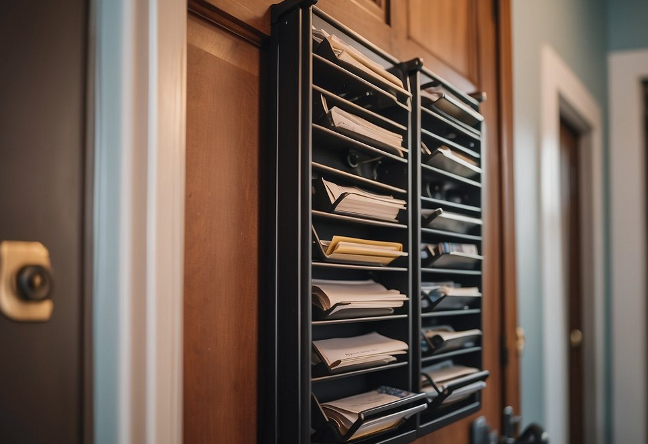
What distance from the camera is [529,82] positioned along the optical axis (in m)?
1.74

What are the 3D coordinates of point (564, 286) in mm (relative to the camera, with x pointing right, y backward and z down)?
(1038, -2359, 277)

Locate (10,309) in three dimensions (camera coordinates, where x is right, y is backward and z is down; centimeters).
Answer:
(-29, -52, 8)

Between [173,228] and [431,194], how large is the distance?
622mm

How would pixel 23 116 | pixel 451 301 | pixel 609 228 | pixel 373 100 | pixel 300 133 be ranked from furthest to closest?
pixel 609 228
pixel 451 301
pixel 373 100
pixel 300 133
pixel 23 116

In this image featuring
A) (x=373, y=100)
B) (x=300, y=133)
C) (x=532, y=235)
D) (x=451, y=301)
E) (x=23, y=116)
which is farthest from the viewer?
(x=532, y=235)

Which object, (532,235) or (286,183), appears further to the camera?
(532,235)

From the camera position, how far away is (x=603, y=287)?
9.09ft

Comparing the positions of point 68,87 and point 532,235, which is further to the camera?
point 532,235

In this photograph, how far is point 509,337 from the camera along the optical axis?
1.44 meters

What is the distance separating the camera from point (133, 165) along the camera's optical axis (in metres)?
0.59

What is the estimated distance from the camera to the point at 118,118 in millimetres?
589

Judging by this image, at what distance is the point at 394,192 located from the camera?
2.93 ft

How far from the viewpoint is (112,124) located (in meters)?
0.59

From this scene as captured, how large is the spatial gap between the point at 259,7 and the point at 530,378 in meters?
1.39

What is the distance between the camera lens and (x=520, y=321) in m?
1.59

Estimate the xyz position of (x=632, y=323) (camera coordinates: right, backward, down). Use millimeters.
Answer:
(1567, -2757, 513)

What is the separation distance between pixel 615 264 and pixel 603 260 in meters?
0.10

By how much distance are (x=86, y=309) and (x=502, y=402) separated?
1174 millimetres

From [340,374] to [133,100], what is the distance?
1.40 feet

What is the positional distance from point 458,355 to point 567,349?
5.06ft

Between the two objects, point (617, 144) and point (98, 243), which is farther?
point (617, 144)

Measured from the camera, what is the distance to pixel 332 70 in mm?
772
